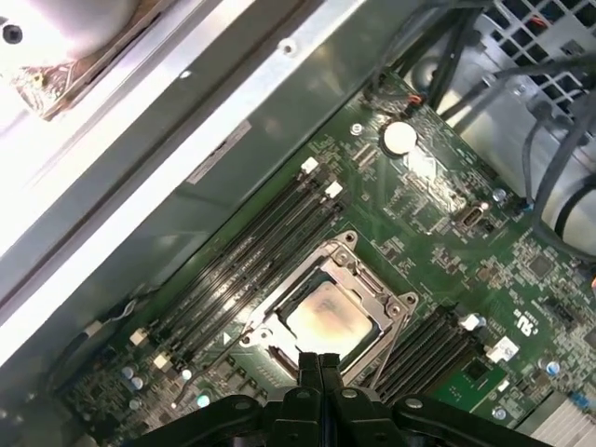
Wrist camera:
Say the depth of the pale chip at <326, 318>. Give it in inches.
~9.0 inches
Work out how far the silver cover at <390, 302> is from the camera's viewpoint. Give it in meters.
~0.231 meters
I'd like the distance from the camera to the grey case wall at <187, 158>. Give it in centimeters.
~9.0 centimeters
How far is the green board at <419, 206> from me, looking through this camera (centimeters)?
~23.7 centimeters
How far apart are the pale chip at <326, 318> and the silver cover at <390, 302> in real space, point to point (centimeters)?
~4.2 centimeters
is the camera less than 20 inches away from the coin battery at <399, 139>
yes
